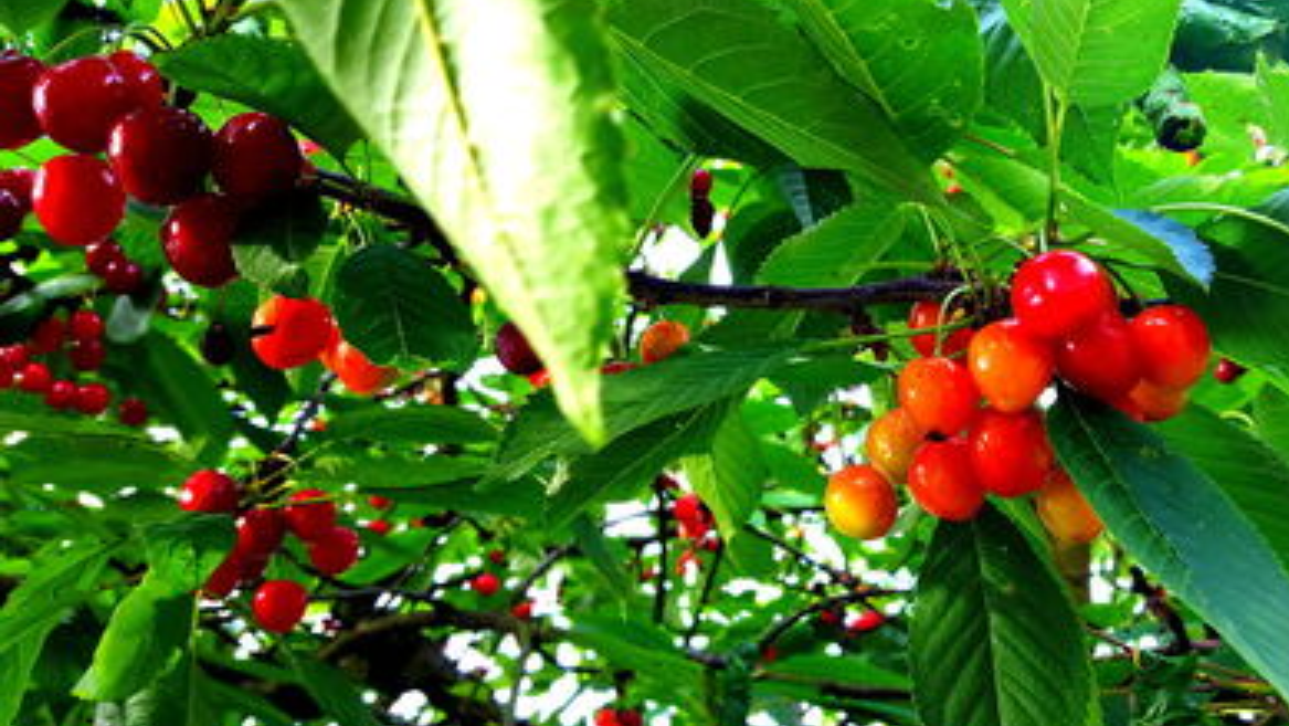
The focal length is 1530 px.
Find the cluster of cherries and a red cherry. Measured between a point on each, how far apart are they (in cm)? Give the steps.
Cluster of cherries: at (1005, 392), depth ≈ 30.7 cm
Red cherry: at (84, 101), depth ≈ 30.0 cm
Gap in the image plane ≈ 19.0 cm
Depth gap = 30.7 - 30.0 = 0.7 cm
Straight-line distance = sqrt(gap in the image plane^2 + depth gap^2) = sqrt(19.0^2 + 0.7^2) = 19.0 cm
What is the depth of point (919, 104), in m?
0.295
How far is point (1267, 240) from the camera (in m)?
0.314
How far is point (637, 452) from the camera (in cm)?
33.9
